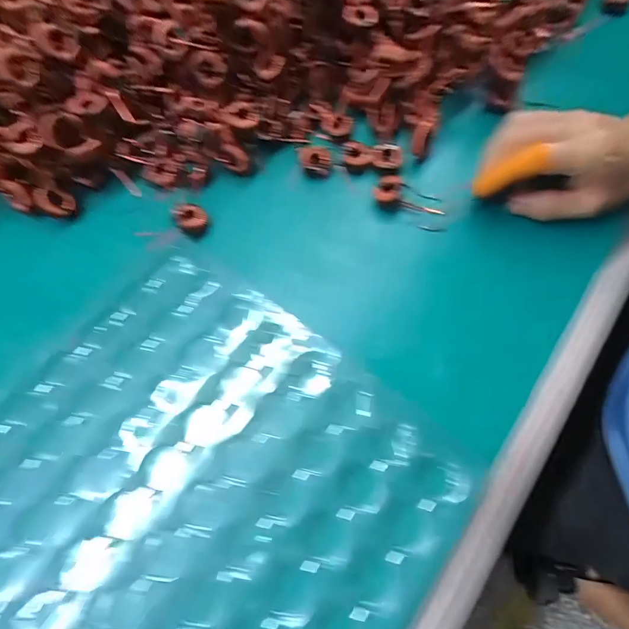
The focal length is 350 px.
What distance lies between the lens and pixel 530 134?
0.814 feet

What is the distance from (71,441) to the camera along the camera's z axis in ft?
0.789

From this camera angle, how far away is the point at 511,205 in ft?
0.915

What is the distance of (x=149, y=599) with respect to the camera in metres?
0.203

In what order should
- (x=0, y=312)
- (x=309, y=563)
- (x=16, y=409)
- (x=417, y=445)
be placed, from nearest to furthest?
(x=309, y=563) < (x=417, y=445) < (x=16, y=409) < (x=0, y=312)

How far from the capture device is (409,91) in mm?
303

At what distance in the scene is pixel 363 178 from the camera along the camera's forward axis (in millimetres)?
305

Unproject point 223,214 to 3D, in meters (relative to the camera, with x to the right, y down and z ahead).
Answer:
(-0.076, -0.084, 0.304)

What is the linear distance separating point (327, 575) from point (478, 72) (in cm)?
40.2

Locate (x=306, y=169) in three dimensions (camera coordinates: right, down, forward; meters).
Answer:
(-0.006, -0.124, 0.306)

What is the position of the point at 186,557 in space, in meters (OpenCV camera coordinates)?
(-0.074, 0.142, 0.207)

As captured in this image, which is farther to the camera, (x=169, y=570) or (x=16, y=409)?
(x=16, y=409)

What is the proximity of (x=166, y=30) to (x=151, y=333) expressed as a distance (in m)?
0.234

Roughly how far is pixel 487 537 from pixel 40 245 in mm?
391

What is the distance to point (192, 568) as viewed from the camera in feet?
0.672

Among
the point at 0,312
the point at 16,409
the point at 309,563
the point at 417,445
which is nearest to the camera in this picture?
the point at 309,563

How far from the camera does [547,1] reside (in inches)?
13.70

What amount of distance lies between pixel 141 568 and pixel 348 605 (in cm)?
12.1

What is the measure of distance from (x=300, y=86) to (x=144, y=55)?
0.129 m

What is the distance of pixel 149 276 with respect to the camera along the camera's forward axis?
28.2cm

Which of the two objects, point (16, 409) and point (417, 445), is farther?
point (16, 409)

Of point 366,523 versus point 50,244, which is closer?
point 366,523

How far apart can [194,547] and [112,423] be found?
0.317 ft
